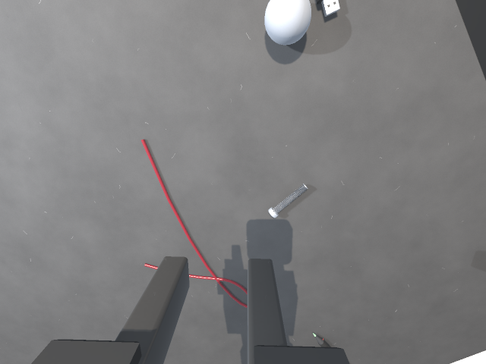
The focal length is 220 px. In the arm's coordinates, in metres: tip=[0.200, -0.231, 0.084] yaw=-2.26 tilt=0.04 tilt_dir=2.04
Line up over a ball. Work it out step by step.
Ball: at (287, 19)
Going straight down, the gripper lands at: (239, 166)
Error right in the picture: about 0.037 m
Error up in the picture: about 0.128 m
Picture right, in the arm's axes = (cos(yaw), sin(yaw)) = (cos(-2.26), sin(-2.26)) = (-0.636, -0.772)
Picture up, in the arm's axes = (-sin(yaw), cos(yaw)) = (0.772, -0.636)
Move = error right * picture right + error up * picture up = 0.037 * (-0.636, -0.772) + 0.128 * (0.772, -0.636) = (0.075, -0.110) m
Goal = tip + move = (0.200, -0.231) + (0.075, -0.110) = (0.275, -0.341) m
Distance to move = sqrt(0.075^2 + (-0.110)^2) = 0.133 m
Lined up to begin with (within 0.02 m)? 0.133 >= 0.02, so no
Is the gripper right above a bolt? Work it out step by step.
Bolt: at (286, 201)
Going straight down, the gripper lands at: (239, 166)
Error right in the picture: about 0.055 m
Error up in the picture: about -0.037 m
Picture right, in the arm's axes = (cos(yaw), sin(yaw)) = (cos(-2.26), sin(-2.26)) = (-0.636, -0.772)
Picture up, in the arm's axes = (-sin(yaw), cos(yaw)) = (0.772, -0.636)
Move = error right * picture right + error up * picture up = 0.055 * (-0.636, -0.772) + (-0.037) * (0.772, -0.636) = (-0.064, -0.019) m
Goal = tip + move = (0.200, -0.231) + (-0.064, -0.019) = (0.136, -0.250) m
Distance to move = sqrt((-0.064)^2 + (-0.019)^2) = 0.067 m
Lined up (within 0.02 m)? 0.067 >= 0.02, so no
